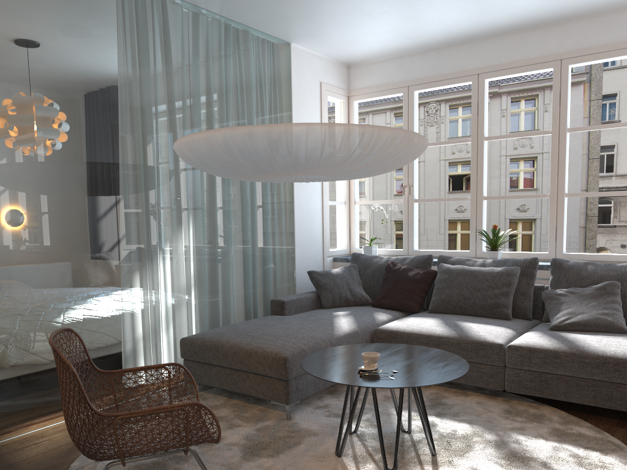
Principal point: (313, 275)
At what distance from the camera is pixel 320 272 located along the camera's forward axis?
4847mm

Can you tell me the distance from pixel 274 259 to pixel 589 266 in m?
2.52

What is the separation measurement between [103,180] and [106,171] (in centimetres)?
6

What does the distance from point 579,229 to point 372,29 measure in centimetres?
5565

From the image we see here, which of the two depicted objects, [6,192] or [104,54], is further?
[104,54]

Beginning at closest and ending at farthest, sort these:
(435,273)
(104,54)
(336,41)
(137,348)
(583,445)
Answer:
(583,445), (104,54), (137,348), (435,273), (336,41)

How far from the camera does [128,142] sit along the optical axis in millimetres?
3586

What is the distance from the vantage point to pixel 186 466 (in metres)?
2.65

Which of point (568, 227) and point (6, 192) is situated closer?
point (6, 192)

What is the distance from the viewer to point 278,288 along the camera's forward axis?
490 centimetres

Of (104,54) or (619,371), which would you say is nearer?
(619,371)

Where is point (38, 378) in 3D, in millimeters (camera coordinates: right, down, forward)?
(-1613, 603, 3174)

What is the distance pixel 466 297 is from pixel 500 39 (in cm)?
232

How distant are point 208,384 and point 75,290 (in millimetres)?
1044

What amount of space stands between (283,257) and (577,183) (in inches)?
2214

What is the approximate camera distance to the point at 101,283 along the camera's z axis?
11.4 ft

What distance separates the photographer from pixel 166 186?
12.6ft

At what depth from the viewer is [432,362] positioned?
9.02ft

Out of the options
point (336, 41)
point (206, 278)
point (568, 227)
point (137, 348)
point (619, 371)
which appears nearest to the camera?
point (619, 371)

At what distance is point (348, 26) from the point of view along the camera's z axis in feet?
14.7

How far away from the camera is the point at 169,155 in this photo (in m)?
3.85

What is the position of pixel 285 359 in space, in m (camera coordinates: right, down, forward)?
(-0.17, 0.50, 3.21)

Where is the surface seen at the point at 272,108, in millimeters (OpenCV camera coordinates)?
(-355, -1462, 4719)
